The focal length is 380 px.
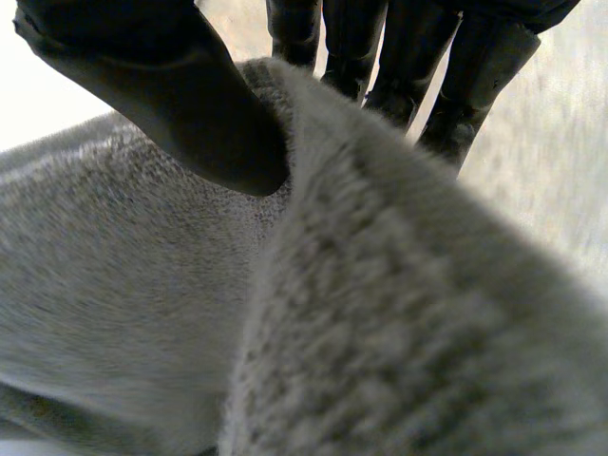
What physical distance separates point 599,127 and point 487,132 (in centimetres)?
14.4

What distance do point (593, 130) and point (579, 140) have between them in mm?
21

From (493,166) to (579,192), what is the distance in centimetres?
12.2

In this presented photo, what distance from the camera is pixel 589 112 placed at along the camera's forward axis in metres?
0.535

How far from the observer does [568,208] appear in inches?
21.52

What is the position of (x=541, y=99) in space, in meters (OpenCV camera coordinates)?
(0.366, -0.190, 0.561)

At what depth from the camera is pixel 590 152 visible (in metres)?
0.535

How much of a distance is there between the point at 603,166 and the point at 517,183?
109mm

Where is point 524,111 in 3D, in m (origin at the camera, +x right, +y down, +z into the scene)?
(0.346, -0.175, 0.572)

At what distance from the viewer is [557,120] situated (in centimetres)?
55.3

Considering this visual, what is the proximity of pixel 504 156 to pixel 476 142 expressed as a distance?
49mm

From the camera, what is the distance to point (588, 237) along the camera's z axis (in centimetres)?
53.6

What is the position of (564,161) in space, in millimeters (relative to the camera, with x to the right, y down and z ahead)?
(391, -95, 549)

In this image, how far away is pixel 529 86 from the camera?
569 millimetres

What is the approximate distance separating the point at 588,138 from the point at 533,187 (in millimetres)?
97

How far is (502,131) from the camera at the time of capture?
58.7 cm

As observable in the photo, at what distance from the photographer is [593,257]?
53.3 centimetres

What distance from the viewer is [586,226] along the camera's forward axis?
53.7cm
